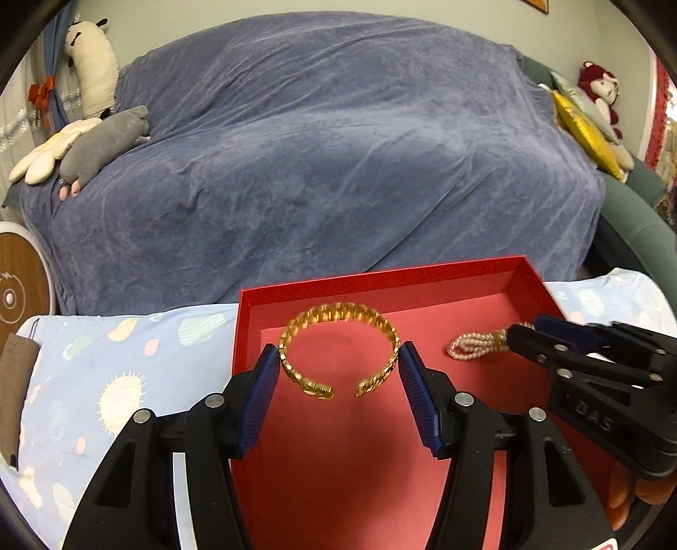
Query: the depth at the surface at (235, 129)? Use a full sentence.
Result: The camera depth at the surface at (235, 129) is 0.646 m.
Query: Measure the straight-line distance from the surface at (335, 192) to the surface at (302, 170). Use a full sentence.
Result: The surface at (335, 192) and the surface at (302, 170) sit about 0.088 m from each other.
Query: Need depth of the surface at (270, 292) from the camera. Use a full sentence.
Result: The z-distance from the camera to the surface at (270, 292) is 0.177 m.
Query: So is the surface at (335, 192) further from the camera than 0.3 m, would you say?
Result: yep
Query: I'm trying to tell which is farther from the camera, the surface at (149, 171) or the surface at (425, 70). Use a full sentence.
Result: Of the surface at (149, 171) and the surface at (425, 70), the more distant from the viewpoint is the surface at (425, 70).
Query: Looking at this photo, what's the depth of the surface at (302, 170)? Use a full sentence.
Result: From where the picture was taken, the surface at (302, 170) is about 0.538 m away.
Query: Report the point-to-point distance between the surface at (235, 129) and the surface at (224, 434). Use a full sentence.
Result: A straight line from the surface at (235, 129) to the surface at (224, 434) would be 0.824 m long.
